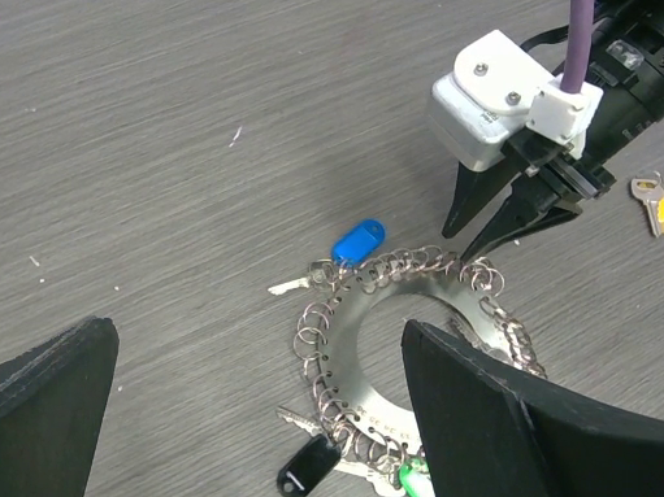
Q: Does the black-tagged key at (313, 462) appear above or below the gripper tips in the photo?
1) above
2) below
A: 2) below
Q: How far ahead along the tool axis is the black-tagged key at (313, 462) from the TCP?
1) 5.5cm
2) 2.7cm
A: 2) 2.7cm
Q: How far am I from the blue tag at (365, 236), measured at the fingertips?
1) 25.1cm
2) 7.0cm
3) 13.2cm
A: 1) 25.1cm
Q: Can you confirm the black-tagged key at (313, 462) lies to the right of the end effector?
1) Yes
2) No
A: 1) Yes
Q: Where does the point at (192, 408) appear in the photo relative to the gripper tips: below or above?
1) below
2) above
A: 1) below
